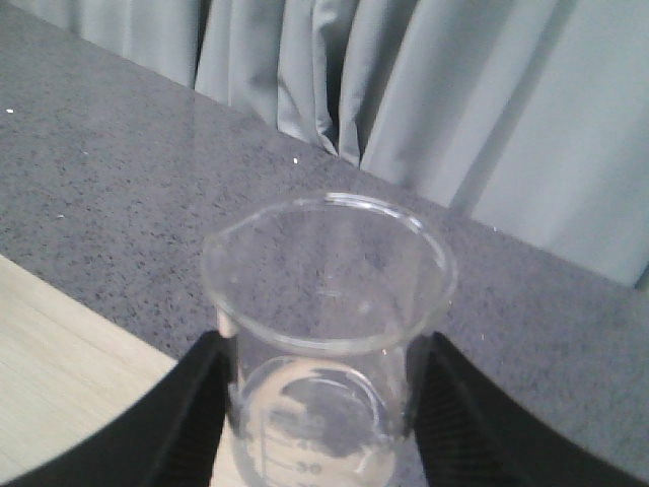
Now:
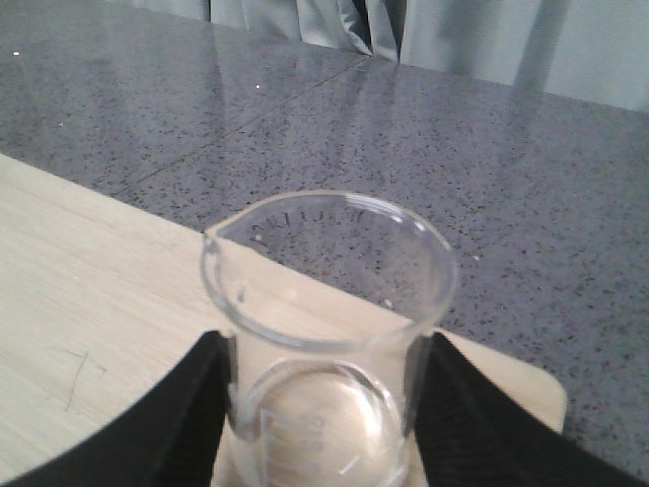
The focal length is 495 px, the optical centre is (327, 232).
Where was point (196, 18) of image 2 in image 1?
[181, 83]
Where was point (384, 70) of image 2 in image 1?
[345, 171]
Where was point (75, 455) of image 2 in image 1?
on the gripper
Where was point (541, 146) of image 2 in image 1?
[463, 282]
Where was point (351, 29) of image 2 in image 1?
[323, 133]
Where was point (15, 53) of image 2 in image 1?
[9, 110]
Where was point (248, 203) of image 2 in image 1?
hidden
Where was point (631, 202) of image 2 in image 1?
[521, 350]
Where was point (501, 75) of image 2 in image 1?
[440, 195]
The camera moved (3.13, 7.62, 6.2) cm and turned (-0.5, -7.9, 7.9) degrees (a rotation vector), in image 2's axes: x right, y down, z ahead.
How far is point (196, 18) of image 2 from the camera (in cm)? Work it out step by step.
In image 1: (181, 83)
Lens distortion: small
Without the rotation = (181, 83) rotated by (0.5, 7.9, -7.9) degrees = (234, 99)
Shift in y = 99 - 18 = 81 px
Pixels from centre = 99 - 232 = -133 px
Depth = (focal length * move down - pixels from centre * move ahead) / shift = (495 * 7.62 - (-133) * 6.2) / 81 = (3771.9 - (-824.6)) / 81 = 4596.5 / 81 = 56.7 cm
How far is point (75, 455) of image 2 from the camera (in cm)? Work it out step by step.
In image 1: it moves with the camera, so can't triangulate
Depth by eye: about 6.9 cm
